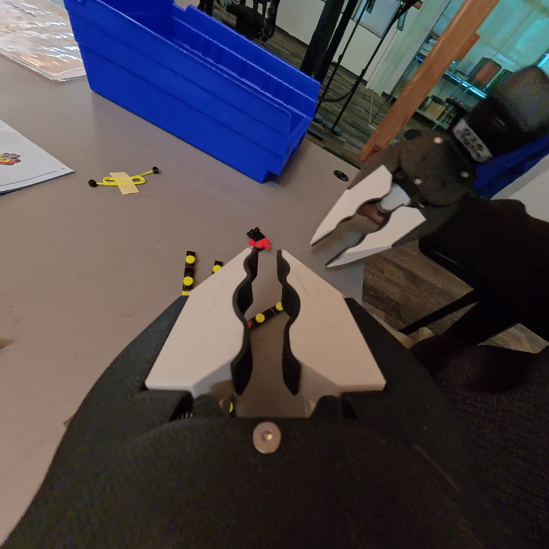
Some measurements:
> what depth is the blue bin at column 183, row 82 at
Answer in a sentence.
The distance from the camera to the blue bin at column 183, row 82 is 27.8 cm.
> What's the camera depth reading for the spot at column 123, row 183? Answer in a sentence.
The camera is separated from the spot at column 123, row 183 by 24.9 cm.
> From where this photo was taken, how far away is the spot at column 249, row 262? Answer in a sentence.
The distance from the camera to the spot at column 249, row 262 is 12.4 cm.
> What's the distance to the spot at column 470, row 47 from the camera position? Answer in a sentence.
The spot at column 470, row 47 is at a depth of 409.0 cm.
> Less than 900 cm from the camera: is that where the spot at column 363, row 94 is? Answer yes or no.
yes
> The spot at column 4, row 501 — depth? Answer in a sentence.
Relative to the camera, the spot at column 4, row 501 sits at a depth of 11.1 cm.
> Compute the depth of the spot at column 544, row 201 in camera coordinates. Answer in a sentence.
Looking through the camera, the spot at column 544, row 201 is about 217.3 cm away.
